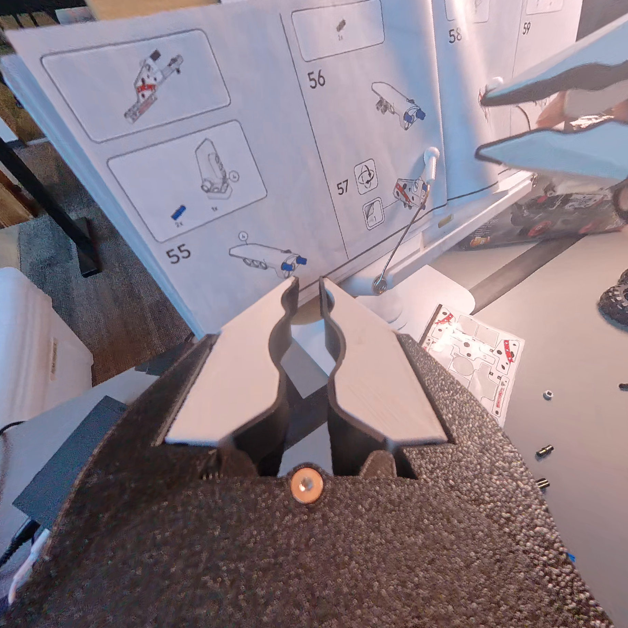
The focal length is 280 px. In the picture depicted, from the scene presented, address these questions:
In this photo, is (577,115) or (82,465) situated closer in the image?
(577,115)

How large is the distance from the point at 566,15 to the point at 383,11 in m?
0.197

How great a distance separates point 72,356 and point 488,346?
1.205 m

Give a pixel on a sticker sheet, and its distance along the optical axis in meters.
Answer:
(473, 359), 0.317 meters

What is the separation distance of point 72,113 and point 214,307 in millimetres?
85

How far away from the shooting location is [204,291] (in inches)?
5.22

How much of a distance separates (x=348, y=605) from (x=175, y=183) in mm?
136

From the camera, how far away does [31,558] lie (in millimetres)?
220

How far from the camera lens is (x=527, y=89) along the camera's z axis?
13.9 centimetres

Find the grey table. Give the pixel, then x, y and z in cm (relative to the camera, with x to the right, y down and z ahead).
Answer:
(573, 338), at (31.1, 2.9, 33.1)

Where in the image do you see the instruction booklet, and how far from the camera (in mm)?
(206, 153), 116 mm

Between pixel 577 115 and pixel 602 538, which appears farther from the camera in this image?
pixel 602 538

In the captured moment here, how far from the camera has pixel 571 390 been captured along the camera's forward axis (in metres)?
0.296

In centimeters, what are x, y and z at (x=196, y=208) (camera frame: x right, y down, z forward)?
(-5.2, -4.6, 12.1)

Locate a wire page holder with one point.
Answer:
(405, 228)

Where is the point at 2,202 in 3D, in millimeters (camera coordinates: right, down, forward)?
(-1795, -644, 1583)

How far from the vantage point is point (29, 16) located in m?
2.003

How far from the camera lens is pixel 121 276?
140.7 cm

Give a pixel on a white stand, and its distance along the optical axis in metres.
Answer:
(459,224), 0.206 metres

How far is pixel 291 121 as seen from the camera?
0.129 metres

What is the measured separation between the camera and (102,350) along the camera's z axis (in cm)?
115.5
